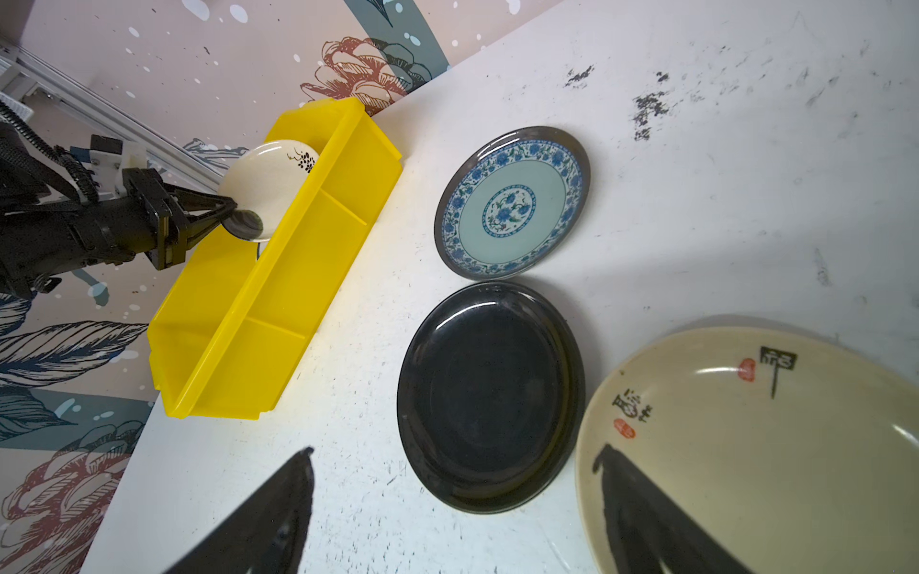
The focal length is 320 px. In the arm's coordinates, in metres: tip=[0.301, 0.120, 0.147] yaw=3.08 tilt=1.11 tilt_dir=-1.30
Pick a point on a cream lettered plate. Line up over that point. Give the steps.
Cream lettered plate: pixel (745, 448)
Where the gripper would land: (574, 480)
Offset right in the image ≈ 0.082 m
Offset up in the image ≈ 0.014 m
Image right, in the arm's axes = (cos(yaw), sin(yaw)) = (cos(3.08), sin(3.08)) = (-0.998, 0.062)
Image up, in the arm's axes = (-sin(yaw), cos(yaw)) = (-0.062, -0.998)
Move = offset right · image right + offset up · image up = 0.082 · (-0.998, 0.062) + 0.014 · (-0.062, -0.998) = (-0.083, -0.009) m
New position = tip + move = (0.301, 0.120) + (-0.083, -0.009) = (0.218, 0.111) m
Distance to move = √((-0.083)² + (-0.009)²) = 0.083 m
Lined up before the move (within 0.02 m)? 0.083 ≥ 0.02, so no
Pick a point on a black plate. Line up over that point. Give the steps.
Black plate: pixel (489, 398)
Where the gripper would land: (574, 480)
Offset right in the image ≈ -0.056 m
Offset up in the image ≈ 0.052 m
Image right, in the arm's axes = (cos(yaw), sin(yaw)) = (cos(3.08), sin(3.08)) = (-0.998, 0.062)
Image up, in the arm's axes = (-sin(yaw), cos(yaw)) = (-0.062, -0.998)
Move = offset right · image right + offset up · image up = -0.056 · (-0.998, 0.062) + 0.052 · (-0.062, -0.998) = (0.053, -0.055) m
New position = tip + move = (0.301, 0.120) + (0.053, -0.055) = (0.354, 0.065) m
Distance to move = √(0.053² + (-0.055)²) = 0.076 m
Lined up before the move (within 0.02 m)? 0.076 ≥ 0.02, so no
